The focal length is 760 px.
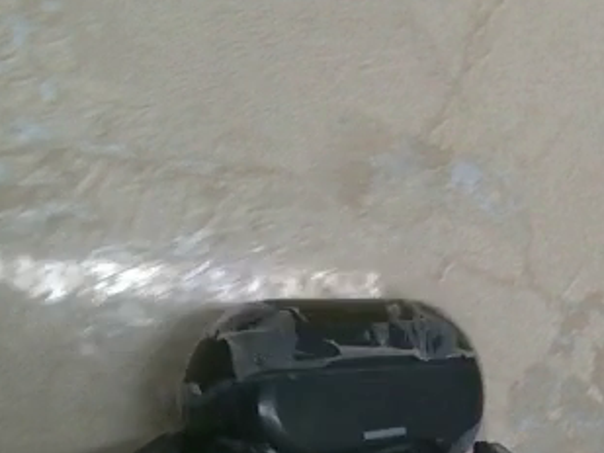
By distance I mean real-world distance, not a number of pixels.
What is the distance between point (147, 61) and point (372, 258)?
6.3 centimetres

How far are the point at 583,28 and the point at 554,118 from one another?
29 millimetres

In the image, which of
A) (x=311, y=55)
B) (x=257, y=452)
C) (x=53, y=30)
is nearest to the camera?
(x=257, y=452)

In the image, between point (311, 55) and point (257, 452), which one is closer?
point (257, 452)

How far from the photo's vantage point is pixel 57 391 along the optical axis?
14.4 cm

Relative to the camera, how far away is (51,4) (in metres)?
0.154

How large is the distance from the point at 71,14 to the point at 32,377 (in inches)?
2.73

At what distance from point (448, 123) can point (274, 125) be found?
0.046m

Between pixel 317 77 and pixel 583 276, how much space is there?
8.9 centimetres

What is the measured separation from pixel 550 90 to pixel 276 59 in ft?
0.255

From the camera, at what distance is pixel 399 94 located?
18.3 centimetres

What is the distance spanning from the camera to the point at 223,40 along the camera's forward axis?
0.167 metres

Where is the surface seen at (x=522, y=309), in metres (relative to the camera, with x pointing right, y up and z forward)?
(0.057, -0.021, 0.191)

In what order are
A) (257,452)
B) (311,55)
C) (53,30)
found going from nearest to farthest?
(257,452) < (53,30) < (311,55)

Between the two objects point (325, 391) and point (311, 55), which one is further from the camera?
point (311, 55)

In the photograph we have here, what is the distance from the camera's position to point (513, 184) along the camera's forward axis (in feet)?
0.637

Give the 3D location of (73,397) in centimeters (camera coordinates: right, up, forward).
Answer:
(-4.3, -3.2, 14.5)

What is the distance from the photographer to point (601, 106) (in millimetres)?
210

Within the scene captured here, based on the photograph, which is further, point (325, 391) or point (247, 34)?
point (247, 34)

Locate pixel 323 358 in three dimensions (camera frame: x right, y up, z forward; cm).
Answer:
(0.4, -2.5, 14.1)

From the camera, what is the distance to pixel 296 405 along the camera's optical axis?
0.134 m

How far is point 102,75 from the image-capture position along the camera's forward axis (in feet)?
0.512

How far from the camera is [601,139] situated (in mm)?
209
